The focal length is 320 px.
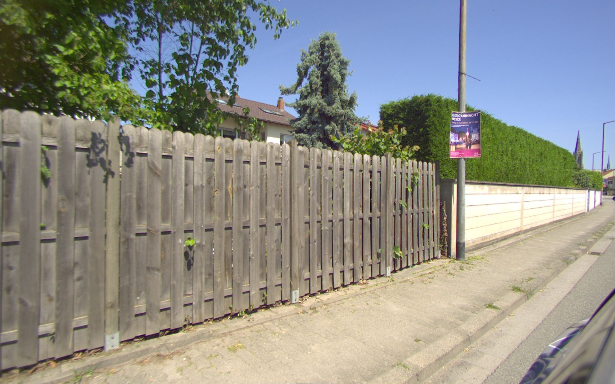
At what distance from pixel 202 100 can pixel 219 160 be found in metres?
1.06

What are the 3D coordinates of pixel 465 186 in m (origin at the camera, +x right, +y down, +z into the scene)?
(3.48, -0.05, 6.82)

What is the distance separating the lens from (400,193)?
5.29 metres

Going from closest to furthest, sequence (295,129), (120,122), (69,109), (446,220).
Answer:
(69,109), (120,122), (446,220), (295,129)

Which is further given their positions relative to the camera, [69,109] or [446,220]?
[446,220]

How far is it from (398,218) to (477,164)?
18.8 feet

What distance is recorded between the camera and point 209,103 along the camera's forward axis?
158 inches

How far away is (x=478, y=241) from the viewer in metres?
7.45

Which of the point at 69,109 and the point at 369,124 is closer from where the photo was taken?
the point at 69,109

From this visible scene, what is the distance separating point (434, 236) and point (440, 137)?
9.53 feet

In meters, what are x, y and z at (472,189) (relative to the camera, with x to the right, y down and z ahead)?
(3.79, 0.03, 7.11)

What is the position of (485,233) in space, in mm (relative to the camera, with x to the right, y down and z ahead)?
(4424, 1062, 7713)

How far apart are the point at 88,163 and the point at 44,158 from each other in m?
0.27

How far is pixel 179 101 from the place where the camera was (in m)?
3.55

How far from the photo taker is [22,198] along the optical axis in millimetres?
2304

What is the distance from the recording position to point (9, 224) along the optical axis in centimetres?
226

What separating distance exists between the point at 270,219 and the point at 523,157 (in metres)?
12.5

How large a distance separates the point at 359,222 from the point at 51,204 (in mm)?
3512

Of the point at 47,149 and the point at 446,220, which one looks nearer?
the point at 47,149

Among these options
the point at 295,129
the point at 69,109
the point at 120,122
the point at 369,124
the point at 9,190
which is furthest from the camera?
the point at 295,129

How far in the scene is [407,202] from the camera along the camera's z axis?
18.1 feet

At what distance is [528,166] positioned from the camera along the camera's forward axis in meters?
12.7

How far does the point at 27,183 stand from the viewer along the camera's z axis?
90.9 inches
